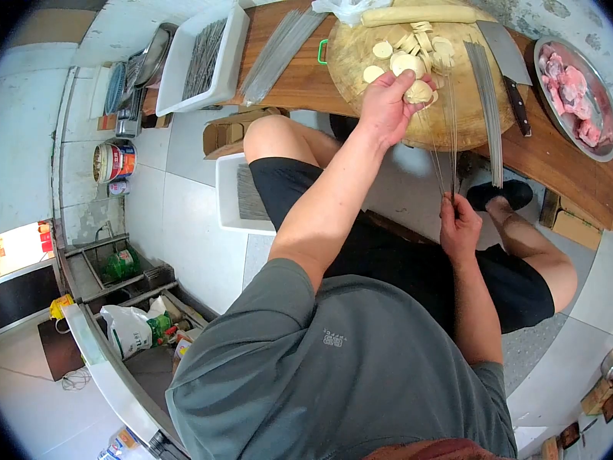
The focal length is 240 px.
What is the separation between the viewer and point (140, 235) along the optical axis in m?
1.625

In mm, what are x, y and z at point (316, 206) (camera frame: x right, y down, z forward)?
(13, -31, 318)

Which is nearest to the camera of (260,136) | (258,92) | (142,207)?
(260,136)

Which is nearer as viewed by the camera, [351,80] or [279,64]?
[351,80]

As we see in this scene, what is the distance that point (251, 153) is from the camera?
1.396 feet

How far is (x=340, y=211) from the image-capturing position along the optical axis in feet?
1.041

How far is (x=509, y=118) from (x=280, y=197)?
496 millimetres

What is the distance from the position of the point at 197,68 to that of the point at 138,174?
125.5cm

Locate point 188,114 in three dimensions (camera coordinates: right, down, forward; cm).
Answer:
(-68.3, -66.6, 111.7)

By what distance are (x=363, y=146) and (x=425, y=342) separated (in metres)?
0.276

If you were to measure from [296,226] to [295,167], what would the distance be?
0.147 m

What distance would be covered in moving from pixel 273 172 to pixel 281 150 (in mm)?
48

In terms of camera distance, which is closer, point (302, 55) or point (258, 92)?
point (302, 55)

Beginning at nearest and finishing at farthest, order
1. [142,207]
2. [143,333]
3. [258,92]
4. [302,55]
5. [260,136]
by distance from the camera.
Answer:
1. [260,136]
2. [302,55]
3. [258,92]
4. [143,333]
5. [142,207]

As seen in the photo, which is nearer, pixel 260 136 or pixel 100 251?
pixel 260 136

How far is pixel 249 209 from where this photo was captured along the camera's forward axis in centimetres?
109.0

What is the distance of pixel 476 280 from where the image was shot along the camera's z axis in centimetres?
32.0

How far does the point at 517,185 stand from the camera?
0.555m

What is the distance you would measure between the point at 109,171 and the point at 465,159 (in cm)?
204.4

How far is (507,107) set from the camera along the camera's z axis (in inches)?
11.41

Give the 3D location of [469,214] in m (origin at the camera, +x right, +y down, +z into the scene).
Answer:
(0.253, -0.026, 0.302)

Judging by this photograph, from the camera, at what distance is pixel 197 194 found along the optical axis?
1.194m

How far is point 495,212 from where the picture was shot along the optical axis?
0.519m
